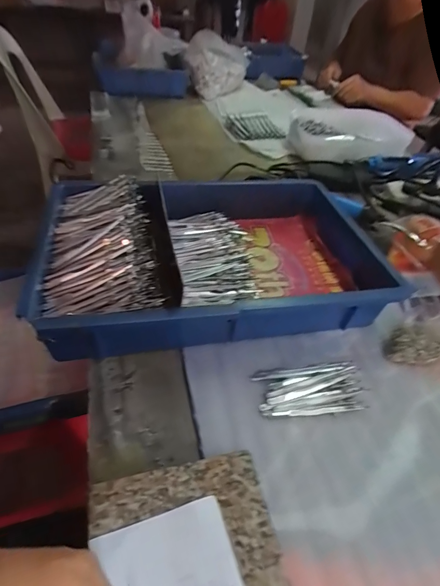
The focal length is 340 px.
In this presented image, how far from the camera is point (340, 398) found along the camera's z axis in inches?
14.31

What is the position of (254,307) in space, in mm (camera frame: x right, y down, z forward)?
(36, 15, 353)

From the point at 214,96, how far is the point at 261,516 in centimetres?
118.7

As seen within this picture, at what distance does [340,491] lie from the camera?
30.5 cm

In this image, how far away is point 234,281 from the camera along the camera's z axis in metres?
0.453

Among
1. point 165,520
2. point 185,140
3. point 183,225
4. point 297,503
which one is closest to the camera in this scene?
point 165,520

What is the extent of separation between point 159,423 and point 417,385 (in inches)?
11.73

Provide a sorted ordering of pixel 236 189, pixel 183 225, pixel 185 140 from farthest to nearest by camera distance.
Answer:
pixel 185 140 > pixel 236 189 > pixel 183 225

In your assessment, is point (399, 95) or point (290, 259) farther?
point (399, 95)

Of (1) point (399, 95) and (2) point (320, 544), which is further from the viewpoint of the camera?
(1) point (399, 95)

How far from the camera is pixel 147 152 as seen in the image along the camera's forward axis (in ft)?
2.543

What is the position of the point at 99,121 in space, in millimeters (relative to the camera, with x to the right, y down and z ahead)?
(-338, -483, 949)

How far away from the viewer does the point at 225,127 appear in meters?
0.903

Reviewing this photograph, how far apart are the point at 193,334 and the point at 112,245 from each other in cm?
13.9

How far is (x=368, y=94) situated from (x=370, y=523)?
3.974 ft

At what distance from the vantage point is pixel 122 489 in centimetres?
26.4

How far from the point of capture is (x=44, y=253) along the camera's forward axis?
0.401 m

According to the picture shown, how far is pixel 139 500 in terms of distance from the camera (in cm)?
26.0

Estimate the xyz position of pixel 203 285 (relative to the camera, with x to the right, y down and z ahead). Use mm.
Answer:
(-22, -9, 448)

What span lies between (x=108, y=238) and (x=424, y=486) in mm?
411

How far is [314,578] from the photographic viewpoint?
0.836 feet

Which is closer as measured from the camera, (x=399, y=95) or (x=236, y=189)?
(x=236, y=189)

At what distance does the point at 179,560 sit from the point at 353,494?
0.163 metres
